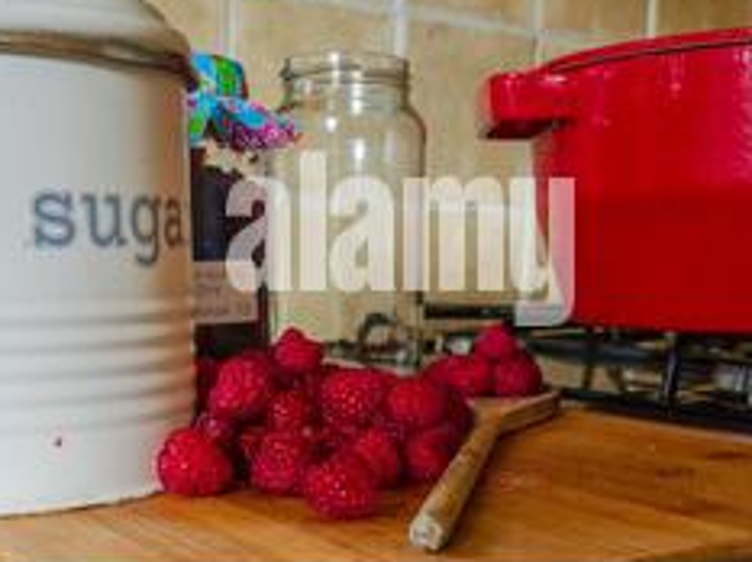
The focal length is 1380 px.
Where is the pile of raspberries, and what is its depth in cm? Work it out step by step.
Location: (334, 421)
Opposite edges: (159, 453), (540, 385)
Apparent size = √((540 - 159)² + (453 - 385)²) = 387 px
Physical size ≈ 13.3 cm
Depth = focal length × physical size / apparent size = 1380 × 13.3 / 387 = 47.4 cm
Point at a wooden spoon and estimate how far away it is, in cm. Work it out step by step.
Location: (472, 463)
Opposite edges: (411, 544), (553, 392)
Apparent size = √((553 - 411)² + (544 - 392)²) = 208 px
Physical size ≈ 6.3 cm
Depth = focal length × physical size / apparent size = 1380 × 6.3 / 208 = 41.8 cm
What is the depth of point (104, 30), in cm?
42.0
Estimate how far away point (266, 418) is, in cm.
48.2
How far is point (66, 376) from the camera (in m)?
0.427
